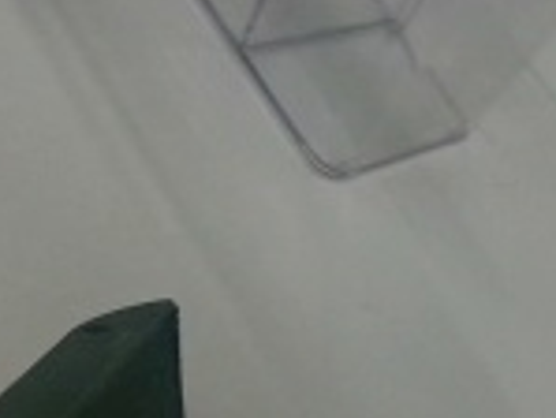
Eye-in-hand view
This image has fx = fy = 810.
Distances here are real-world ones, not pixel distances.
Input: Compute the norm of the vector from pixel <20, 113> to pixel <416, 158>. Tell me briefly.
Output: I get 0.100 meters.
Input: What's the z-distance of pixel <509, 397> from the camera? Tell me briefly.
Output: 0.191 meters, roughly.
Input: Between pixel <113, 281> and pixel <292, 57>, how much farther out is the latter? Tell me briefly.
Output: It's 0.038 meters deeper.
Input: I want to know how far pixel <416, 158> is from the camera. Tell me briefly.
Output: Pixel <416, 158> sits about 0.224 meters away.
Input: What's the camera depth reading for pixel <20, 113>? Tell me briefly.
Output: 0.188 meters from the camera.
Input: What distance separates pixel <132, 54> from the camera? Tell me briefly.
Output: It's about 0.209 meters away.
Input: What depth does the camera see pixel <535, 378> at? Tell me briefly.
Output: Looks like 0.197 meters.
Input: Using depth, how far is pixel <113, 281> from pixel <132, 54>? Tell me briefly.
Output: It's about 0.063 meters.
